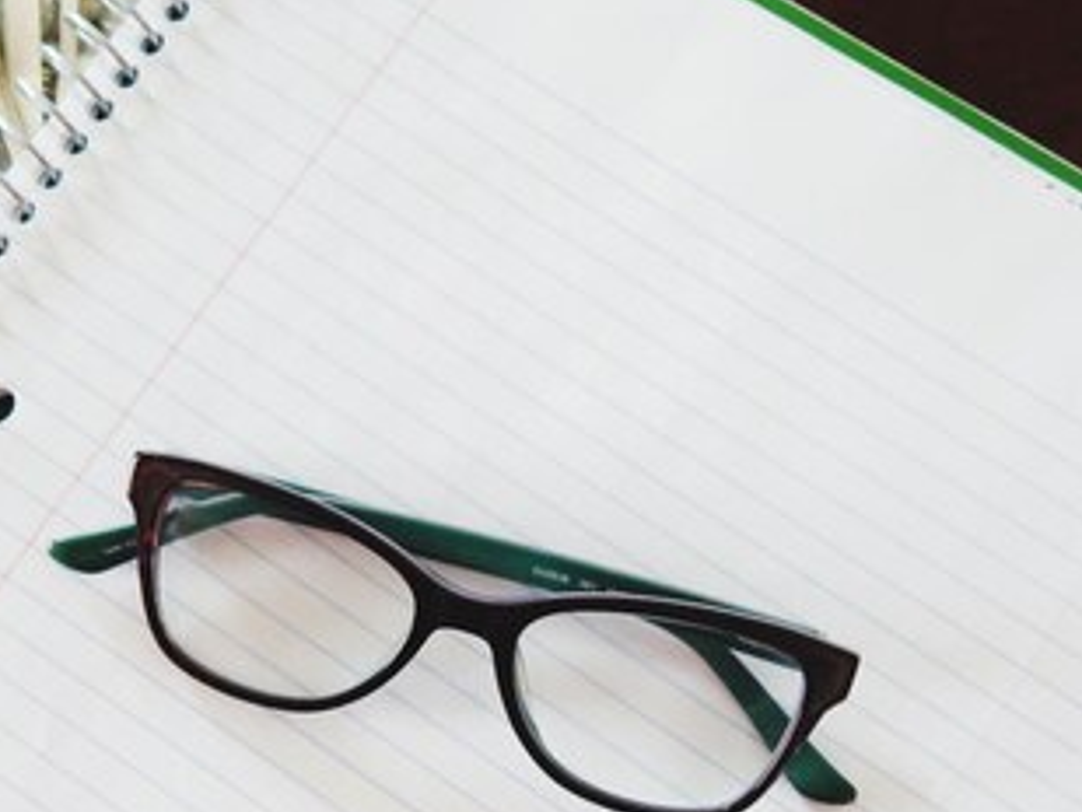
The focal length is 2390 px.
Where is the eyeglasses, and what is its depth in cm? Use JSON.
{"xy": [551, 642], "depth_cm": 40.9}
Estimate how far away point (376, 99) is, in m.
0.425
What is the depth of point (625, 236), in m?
0.420
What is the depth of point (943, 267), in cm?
41.7
